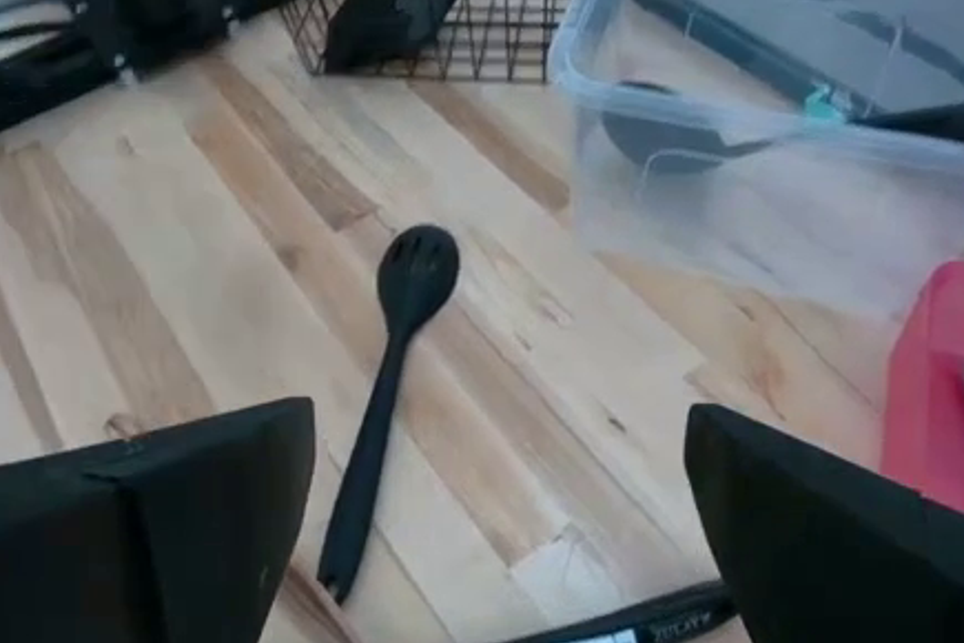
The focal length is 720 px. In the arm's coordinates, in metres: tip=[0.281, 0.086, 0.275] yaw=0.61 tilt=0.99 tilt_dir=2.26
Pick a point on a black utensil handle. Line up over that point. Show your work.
Black utensil handle: pixel (353, 515)
Spot straight below the gripper: below the image
Error right in the image ≈ -0.086 m
Error up in the image ≈ 0.093 m
Image right, in the arm's axes = (cos(yaw), sin(yaw)) = (cos(0.61), sin(0.61)) = (0.820, 0.573)
Image up, in the arm's axes = (-sin(yaw), cos(yaw)) = (-0.573, 0.820)
Move = error right × image right + error up × image up = -0.086 × (0.820, 0.573) + 0.093 × (-0.573, 0.820) = (-0.124, 0.027) m
Goal = tip + move = (0.281, 0.086) + (-0.124, 0.027) = (0.157, 0.113) m
Length of the move = √((-0.124)² + 0.027²) = 0.127 m
Already lined up (within 0.02 m)? 0.127 ≥ 0.02, so no
